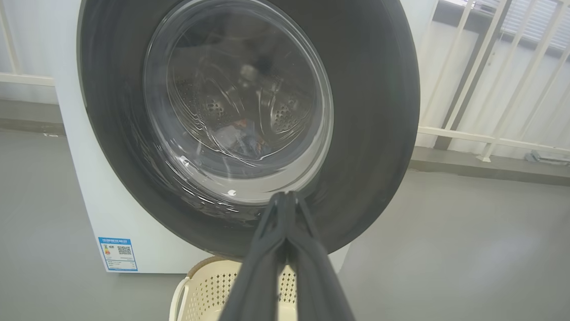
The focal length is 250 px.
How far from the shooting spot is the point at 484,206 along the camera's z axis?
3.642 feet

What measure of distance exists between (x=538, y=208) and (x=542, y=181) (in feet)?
1.312

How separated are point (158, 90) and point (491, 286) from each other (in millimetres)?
998

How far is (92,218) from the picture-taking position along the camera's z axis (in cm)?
48.9

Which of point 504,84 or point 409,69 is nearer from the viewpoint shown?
point 409,69

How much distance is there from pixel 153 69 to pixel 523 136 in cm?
209.1

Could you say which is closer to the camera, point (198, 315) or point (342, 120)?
point (342, 120)

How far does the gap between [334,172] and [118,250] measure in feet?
1.661

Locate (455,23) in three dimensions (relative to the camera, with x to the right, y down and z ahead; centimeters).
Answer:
(88.1, -70.7, 119.4)

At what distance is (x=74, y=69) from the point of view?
36.0cm

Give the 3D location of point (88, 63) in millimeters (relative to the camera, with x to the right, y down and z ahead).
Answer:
(-258, -127, 318)

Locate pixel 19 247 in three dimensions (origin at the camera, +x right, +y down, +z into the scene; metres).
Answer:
(-0.673, 0.219, 0.609)

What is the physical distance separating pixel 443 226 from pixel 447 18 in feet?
3.394

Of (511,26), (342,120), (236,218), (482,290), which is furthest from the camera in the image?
(511,26)

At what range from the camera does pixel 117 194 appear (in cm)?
46.9

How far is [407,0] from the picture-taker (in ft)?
1.211

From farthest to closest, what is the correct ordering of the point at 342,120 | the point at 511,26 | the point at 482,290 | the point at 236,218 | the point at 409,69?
1. the point at 511,26
2. the point at 482,290
3. the point at 236,218
4. the point at 342,120
5. the point at 409,69

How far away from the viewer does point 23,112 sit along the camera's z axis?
1056mm

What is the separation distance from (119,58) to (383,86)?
0.354m

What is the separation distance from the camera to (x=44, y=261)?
1.931 feet

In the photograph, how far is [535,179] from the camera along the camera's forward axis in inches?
54.94

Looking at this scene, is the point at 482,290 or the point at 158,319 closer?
the point at 158,319

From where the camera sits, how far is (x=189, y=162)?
0.456 metres
